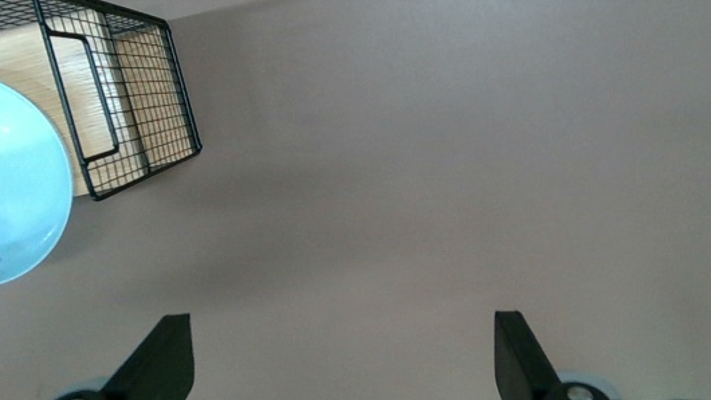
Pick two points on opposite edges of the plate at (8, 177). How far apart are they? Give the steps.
Actual size: about 16.8 cm
Opposite edges: (8, 87), (8, 281)
Size in the image = 281 - 87 = 194 px
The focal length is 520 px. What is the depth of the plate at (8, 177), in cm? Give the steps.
Distance from the camera = focal length * actual size / size in the image = 520 * 16.8 / 194 = 45.0 cm
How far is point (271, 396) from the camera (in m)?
0.651
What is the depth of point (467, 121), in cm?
61.2
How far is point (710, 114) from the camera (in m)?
0.614
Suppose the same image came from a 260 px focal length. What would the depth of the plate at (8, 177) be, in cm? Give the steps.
Distance from the camera = focal length * actual size / size in the image = 260 * 16.8 / 194 = 22.5 cm
